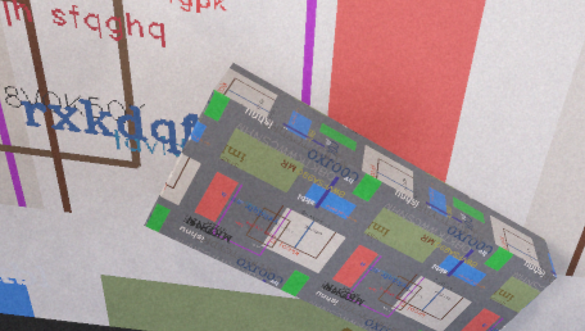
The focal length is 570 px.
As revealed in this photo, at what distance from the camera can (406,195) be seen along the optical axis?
0.607 feet

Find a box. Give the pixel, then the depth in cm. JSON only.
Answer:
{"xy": [347, 223], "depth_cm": 19.5}

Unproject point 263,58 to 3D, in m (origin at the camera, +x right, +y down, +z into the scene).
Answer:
(-0.009, -0.036, 0.194)

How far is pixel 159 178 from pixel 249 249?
47mm

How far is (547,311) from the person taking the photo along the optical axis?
23.0cm

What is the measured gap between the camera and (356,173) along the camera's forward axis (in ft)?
0.601

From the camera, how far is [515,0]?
167mm

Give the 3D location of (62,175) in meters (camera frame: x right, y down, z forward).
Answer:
(-0.086, 0.004, 0.235)

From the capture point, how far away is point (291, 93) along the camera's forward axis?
0.198 meters

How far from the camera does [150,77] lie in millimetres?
206

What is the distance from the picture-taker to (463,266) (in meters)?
0.196

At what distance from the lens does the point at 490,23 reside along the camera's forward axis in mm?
172
